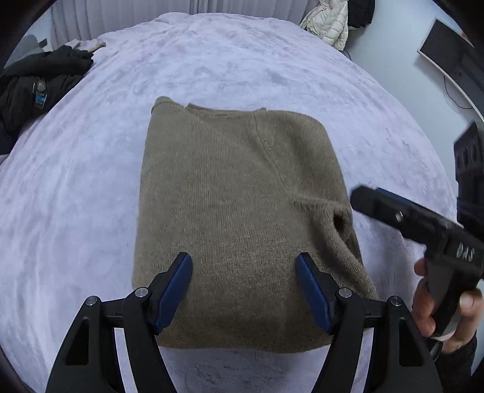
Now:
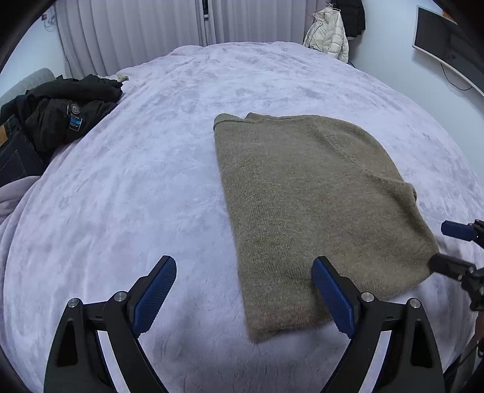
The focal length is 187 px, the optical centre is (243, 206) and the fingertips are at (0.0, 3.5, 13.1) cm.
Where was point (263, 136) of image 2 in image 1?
[190, 133]
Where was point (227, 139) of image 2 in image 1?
[154, 131]
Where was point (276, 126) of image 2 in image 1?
[209, 123]
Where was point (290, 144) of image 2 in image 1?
[215, 146]
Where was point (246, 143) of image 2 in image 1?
[170, 138]
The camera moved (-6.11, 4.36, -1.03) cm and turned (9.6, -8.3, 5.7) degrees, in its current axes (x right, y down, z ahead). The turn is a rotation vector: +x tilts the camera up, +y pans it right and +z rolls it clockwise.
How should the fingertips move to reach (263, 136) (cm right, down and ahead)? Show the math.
In image 1: (190, 133)
Lens distortion: too large to triangulate
Depth by eye ≈ 23.7 cm
Right of the camera ≈ 2.7 cm
Down from the camera ≈ -9.3 cm
From the fingertips = (right, down, depth) - fingertips = (2.7, -9.3, 23.7) - (0.0, 3.5, 13.1) = (2.7, -12.8, 10.6) cm
Between the fingers? no
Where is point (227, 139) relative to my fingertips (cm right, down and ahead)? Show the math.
In image 1: (154, 131)
Lens distortion: too large to triangulate
Depth by eye ≈ 24.0 cm
Right of the camera ≈ -2.2 cm
Down from the camera ≈ -9.0 cm
From the fingertips = (right, down, depth) - fingertips = (-2.2, -9.0, 24.0) - (0.0, 3.5, 13.1) = (-2.2, -12.5, 10.9) cm
Between the fingers? no
